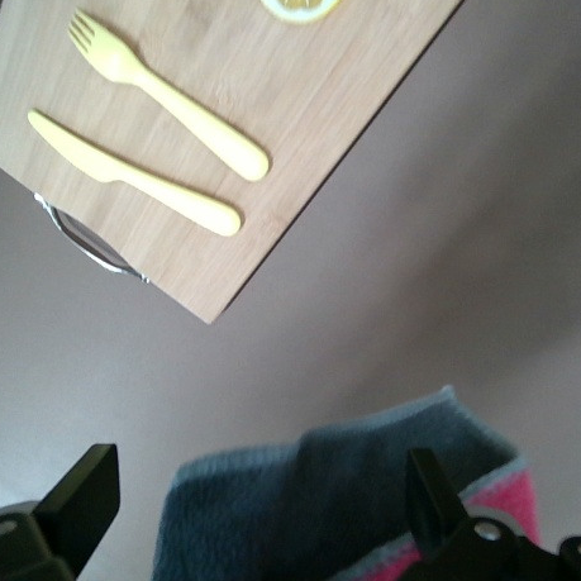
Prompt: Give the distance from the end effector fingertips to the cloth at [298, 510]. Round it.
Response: 0.03 meters.

